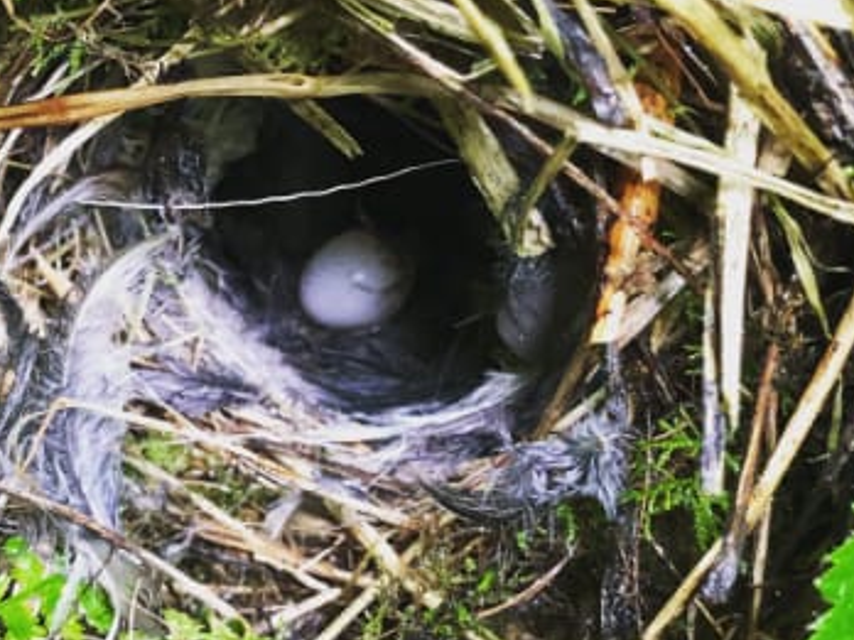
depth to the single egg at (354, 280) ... 316 mm
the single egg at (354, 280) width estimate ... 14 mm
